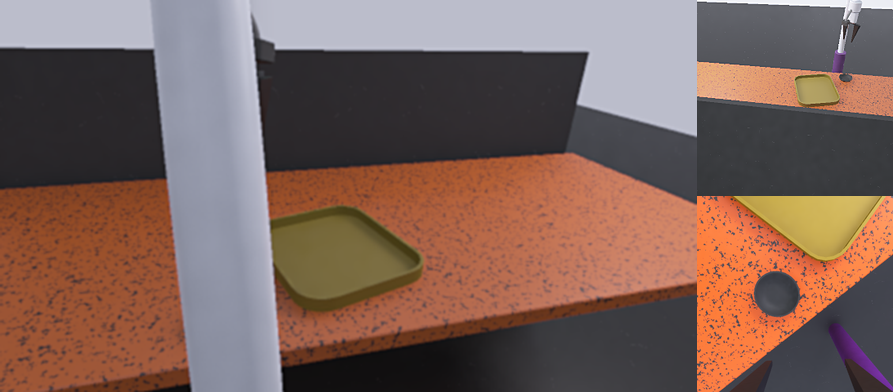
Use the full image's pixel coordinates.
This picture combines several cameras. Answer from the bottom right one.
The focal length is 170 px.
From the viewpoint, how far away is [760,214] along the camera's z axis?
13.04 inches

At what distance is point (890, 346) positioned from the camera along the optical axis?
3.344 ft

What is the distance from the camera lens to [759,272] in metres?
0.363

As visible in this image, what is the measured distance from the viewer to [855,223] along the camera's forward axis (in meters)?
0.343

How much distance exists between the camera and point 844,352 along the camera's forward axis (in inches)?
25.13

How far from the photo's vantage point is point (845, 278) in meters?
0.354

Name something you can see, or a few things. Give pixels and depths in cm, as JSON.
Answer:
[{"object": "bowl", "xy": [776, 294], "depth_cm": 36.0}, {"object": "tray", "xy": [810, 196], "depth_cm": 34.5}]

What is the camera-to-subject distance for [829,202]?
1.128ft

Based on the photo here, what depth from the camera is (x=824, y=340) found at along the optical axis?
40.96 inches
